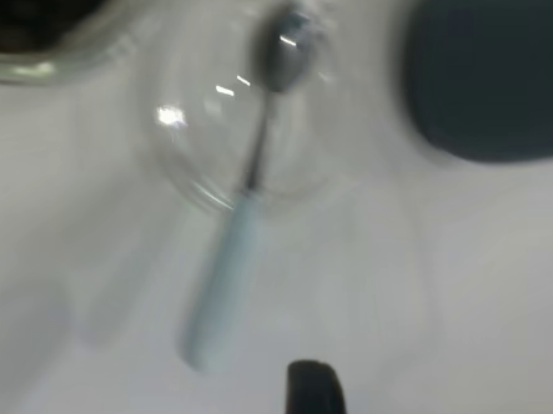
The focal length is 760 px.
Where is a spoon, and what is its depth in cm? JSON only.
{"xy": [285, 48], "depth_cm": 30.0}
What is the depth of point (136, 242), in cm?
26.1
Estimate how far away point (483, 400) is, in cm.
40.5
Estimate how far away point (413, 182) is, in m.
0.36
